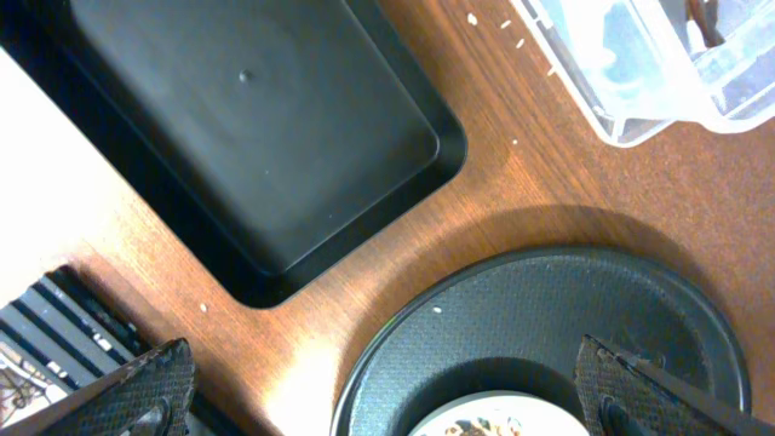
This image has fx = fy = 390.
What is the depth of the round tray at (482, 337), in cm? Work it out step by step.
Actual size ≈ 30.5 cm
Opposite edges: (366, 348), (726, 324)
Size in the image = √((726 − 366)² + (348 − 324)²) = 361 px
Distance = focal length × actual size ÷ size in the image = 390 × 30.5 ÷ 361 = 33.0 cm
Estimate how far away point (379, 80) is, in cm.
28.0
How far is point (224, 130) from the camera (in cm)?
27.9
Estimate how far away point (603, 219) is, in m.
0.316
